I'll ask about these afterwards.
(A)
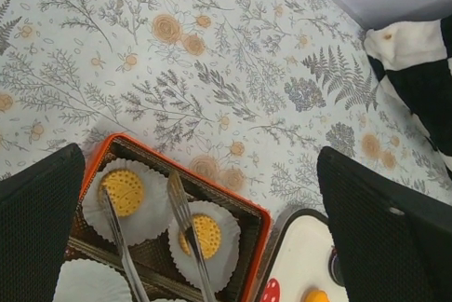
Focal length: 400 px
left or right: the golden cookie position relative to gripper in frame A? Left
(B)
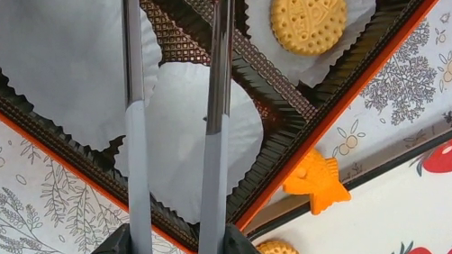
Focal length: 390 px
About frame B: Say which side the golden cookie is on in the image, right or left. Right
